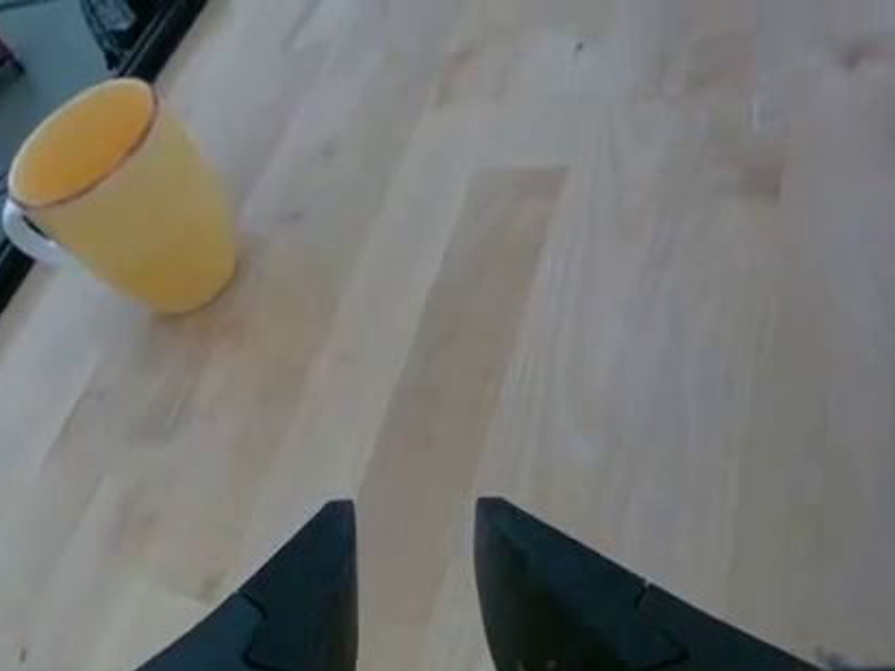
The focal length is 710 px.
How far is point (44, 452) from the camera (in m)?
0.386
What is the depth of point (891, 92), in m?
0.301
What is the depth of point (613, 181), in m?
0.334
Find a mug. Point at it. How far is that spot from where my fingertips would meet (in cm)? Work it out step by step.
Where the fingertips would meet: pixel (410, 521), depth ≈ 11.0 cm
Mug: pixel (114, 209), depth ≈ 32.1 cm
Ahead = object depth - fingertip depth = 32.1 - 11.0 = 21.1 cm
Right of the fingertips ≈ -11.6 cm
Down from the fingertips ≈ -10.5 cm
Total distance = √(ahead² + right² + down²) = √(21.1² + (-11.6)² + (-10.5)²) = 26.3 cm
